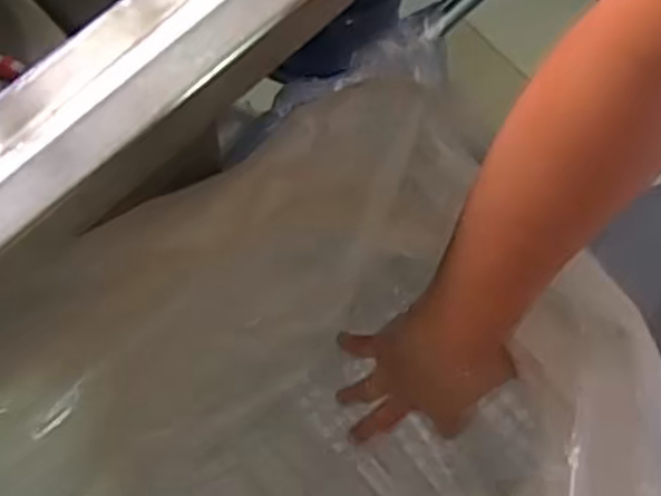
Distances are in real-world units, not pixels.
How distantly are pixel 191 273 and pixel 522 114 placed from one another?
219mm

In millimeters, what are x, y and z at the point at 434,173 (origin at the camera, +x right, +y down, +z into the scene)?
(65, -48, 530)

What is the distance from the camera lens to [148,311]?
48.5 centimetres

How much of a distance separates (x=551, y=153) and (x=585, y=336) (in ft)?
0.574

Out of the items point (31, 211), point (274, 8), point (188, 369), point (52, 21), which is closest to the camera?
point (31, 211)

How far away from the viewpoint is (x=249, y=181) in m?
0.530

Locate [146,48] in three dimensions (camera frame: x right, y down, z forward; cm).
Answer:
(-8.4, -9.1, 36.0)

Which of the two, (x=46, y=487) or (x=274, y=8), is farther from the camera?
(x=46, y=487)

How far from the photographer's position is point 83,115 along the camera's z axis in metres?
0.350

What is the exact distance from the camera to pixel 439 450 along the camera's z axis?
2.045 ft

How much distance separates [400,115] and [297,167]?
0.076 metres

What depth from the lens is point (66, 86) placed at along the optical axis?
1.164 feet

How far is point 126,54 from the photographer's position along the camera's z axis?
35.9cm

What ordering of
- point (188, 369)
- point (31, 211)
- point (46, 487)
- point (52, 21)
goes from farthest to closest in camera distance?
point (52, 21), point (188, 369), point (46, 487), point (31, 211)

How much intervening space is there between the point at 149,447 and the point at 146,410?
0.028 meters

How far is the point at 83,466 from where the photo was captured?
48.3cm

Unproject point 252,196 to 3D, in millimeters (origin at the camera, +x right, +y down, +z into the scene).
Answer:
(-52, -34, 526)

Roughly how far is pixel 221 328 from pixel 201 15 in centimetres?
21.8

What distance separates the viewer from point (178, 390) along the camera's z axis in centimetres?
52.1

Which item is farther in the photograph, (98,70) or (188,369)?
(188,369)

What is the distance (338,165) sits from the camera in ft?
1.786

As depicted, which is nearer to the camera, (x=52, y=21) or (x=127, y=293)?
(x=127, y=293)

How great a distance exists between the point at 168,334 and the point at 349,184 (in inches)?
6.10
